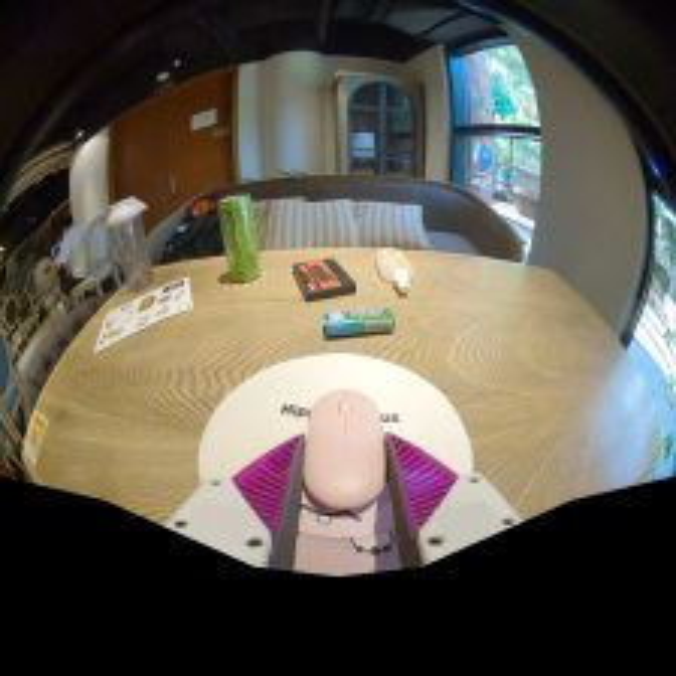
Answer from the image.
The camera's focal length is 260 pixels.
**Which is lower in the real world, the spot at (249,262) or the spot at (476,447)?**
spot at (476,447)

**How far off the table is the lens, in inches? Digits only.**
7.8

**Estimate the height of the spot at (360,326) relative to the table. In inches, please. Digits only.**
0.6

